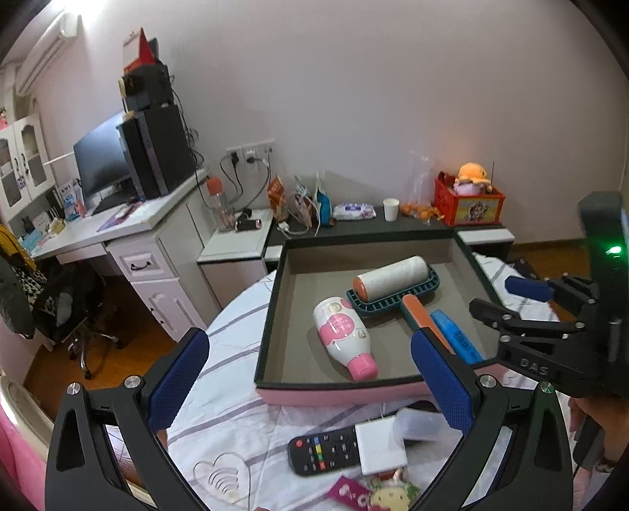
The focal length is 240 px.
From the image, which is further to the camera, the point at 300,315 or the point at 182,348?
the point at 300,315

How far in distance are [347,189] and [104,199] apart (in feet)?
4.697

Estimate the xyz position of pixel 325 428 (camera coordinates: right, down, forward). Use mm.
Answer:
(12, 170, 197)

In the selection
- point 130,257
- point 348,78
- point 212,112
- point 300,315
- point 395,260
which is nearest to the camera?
point 300,315

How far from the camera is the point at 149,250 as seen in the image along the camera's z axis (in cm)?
72.3

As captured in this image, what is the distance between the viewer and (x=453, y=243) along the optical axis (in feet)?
1.149

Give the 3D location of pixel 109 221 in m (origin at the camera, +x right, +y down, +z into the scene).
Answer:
(-0.869, -0.148, 0.759)

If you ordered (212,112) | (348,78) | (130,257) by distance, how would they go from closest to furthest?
1. (130,257)
2. (348,78)
3. (212,112)

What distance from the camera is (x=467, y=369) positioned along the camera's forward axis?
71 mm

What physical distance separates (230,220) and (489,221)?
1245 millimetres

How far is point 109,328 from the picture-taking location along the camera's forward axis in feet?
3.880

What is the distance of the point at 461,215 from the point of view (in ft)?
3.158

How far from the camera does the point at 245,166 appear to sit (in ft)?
3.522

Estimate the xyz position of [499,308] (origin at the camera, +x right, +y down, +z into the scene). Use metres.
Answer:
(0.145, 0.040, 0.147)

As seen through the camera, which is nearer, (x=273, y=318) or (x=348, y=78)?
(x=273, y=318)

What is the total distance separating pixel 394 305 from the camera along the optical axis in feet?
0.947

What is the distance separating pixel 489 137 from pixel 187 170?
4.836 feet

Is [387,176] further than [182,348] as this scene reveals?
Yes

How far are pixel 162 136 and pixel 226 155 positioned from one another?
35.4 cm

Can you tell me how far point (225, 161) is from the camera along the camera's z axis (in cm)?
105.9

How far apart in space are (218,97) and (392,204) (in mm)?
933

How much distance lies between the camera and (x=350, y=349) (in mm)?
231

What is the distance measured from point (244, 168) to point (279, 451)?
3.692 feet
